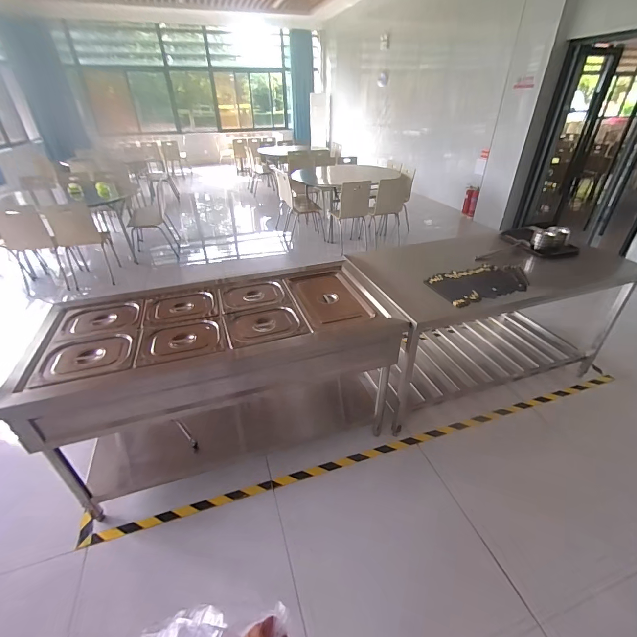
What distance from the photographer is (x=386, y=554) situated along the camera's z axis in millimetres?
1464

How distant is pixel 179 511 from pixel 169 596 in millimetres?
309

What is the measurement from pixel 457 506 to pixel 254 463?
97.6cm

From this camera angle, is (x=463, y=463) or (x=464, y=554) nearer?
(x=464, y=554)

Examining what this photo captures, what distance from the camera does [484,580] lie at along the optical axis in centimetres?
134.3

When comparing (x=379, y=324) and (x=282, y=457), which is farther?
(x=282, y=457)

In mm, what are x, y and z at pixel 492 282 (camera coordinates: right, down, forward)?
(868, -179, 1657)

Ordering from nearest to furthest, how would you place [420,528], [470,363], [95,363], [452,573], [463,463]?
[95,363] → [452,573] → [420,528] → [463,463] → [470,363]

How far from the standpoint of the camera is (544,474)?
172.5cm

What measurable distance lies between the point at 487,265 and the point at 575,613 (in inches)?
60.54

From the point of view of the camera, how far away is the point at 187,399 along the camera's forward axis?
1444 millimetres

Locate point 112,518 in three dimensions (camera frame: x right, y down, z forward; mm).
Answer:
(-913, 884, 1473)

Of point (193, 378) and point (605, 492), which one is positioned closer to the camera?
point (193, 378)

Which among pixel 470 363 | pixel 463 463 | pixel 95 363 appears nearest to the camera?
pixel 95 363

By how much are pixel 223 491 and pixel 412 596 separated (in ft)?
3.005

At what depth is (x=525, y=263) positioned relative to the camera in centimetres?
198.4

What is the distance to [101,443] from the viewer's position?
1.583 metres

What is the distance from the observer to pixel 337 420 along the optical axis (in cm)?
225.8

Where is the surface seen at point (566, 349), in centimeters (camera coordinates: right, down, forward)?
(164.5, 20.3, 220.5)

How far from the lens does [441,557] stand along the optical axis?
1.436 meters

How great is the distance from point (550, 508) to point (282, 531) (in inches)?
50.66

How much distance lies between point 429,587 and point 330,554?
0.417 meters

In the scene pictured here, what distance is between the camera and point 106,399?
1.218 meters
